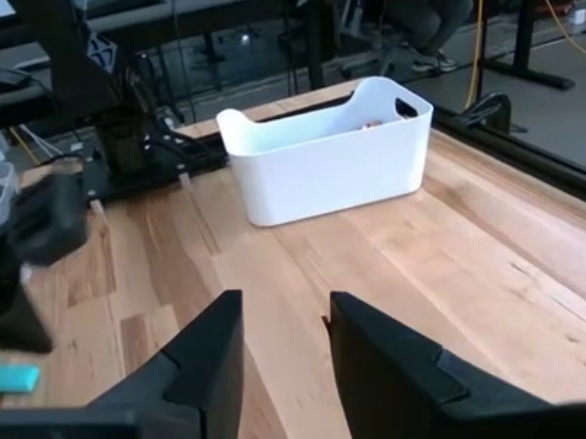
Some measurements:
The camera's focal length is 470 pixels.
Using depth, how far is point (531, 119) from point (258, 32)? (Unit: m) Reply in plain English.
As the crow flies, point (531, 119) to point (258, 32) is 2.11 m.
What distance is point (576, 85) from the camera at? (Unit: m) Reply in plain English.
The camera is separated from point (576, 85) by 2.85 m.
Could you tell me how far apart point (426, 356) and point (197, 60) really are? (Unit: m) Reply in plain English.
The distance of point (426, 356) from point (197, 60) is about 3.85 m.
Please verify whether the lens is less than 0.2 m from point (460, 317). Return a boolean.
false
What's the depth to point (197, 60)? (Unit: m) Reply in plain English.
From where the picture was taken, point (197, 60) is about 3.63 m away.
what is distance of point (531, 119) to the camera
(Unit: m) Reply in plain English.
Relative to the camera, point (531, 119) sits at a depth of 2.54 m.
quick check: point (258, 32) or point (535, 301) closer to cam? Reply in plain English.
Comparing point (258, 32) with point (535, 301), the nearer to the camera is point (535, 301).
